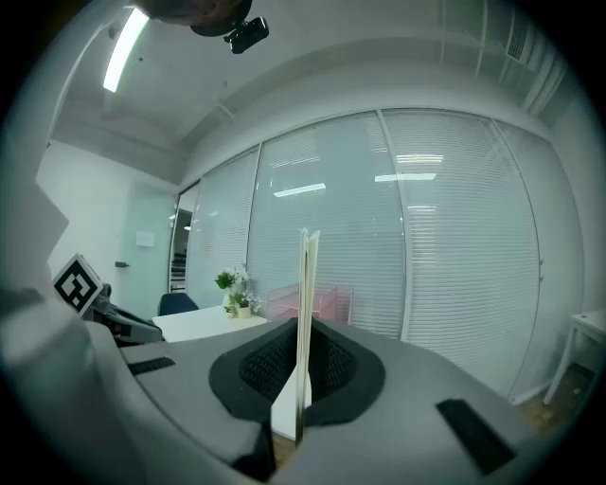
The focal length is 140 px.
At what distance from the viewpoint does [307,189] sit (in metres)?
1.00

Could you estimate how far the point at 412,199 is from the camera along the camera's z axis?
69.4 centimetres

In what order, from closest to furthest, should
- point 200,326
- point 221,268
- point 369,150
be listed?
point 200,326, point 369,150, point 221,268

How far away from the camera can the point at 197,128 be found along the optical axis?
204.0cm

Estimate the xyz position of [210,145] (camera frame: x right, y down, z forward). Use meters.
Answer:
(-1.663, -1.735, 2.012)

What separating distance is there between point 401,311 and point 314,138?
1.39 metres

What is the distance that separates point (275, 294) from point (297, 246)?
0.39 m

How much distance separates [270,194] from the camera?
113.8cm

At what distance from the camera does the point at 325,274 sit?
0.84 meters

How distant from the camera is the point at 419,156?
70.1 cm

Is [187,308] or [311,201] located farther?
[187,308]

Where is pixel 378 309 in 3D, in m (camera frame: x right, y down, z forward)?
(0.408, 0.368, 0.683)

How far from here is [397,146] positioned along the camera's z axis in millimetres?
771

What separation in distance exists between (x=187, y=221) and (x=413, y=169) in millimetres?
3529

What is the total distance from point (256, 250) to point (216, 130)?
2808mm

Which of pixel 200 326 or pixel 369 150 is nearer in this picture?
pixel 200 326

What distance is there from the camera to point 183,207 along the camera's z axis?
2.39 meters
